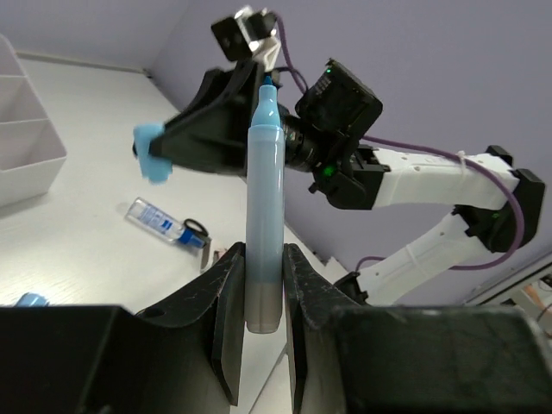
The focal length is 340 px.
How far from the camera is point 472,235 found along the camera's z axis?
47.4 cm

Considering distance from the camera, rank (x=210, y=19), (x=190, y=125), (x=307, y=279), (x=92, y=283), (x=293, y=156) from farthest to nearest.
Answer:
(x=210, y=19) → (x=92, y=283) → (x=293, y=156) → (x=190, y=125) → (x=307, y=279)

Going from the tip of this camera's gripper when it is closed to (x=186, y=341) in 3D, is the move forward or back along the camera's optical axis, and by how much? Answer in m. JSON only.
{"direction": "back", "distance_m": 0.103}

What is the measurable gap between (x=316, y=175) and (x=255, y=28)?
0.531 ft

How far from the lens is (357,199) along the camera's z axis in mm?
389

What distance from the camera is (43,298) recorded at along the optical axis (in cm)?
35.9

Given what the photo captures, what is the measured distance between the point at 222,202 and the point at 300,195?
0.780 feet

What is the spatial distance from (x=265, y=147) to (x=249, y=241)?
0.04m

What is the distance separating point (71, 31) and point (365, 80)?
0.63 metres

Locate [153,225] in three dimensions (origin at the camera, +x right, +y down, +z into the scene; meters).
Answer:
(-0.198, 0.022, 0.532)

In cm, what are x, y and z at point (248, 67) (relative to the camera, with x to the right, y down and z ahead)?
(-2.5, -12.3, 28.6)

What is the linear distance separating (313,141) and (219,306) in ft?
0.98

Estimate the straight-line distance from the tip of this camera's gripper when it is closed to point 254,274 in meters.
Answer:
0.03

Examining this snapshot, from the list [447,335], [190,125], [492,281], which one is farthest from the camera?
[492,281]

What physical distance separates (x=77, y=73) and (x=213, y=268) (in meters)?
0.77

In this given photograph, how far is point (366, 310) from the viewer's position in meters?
0.04

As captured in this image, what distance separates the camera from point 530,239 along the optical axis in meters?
0.46

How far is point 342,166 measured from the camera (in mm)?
370

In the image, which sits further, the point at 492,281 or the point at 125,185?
the point at 492,281

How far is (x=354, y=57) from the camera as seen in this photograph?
75.3cm

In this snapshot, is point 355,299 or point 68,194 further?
point 355,299

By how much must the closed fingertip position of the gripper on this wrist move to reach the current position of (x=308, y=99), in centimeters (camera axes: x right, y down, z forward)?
(3.6, -12.9, 19.0)

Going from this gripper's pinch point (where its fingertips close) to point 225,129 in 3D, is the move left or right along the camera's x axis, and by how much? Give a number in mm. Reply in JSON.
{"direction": "left", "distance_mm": 38}

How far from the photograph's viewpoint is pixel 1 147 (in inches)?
15.40

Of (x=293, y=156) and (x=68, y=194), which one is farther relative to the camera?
(x=68, y=194)

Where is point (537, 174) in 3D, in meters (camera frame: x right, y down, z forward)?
(0.533, -0.076, 0.686)

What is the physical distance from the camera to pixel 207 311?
0.242 ft
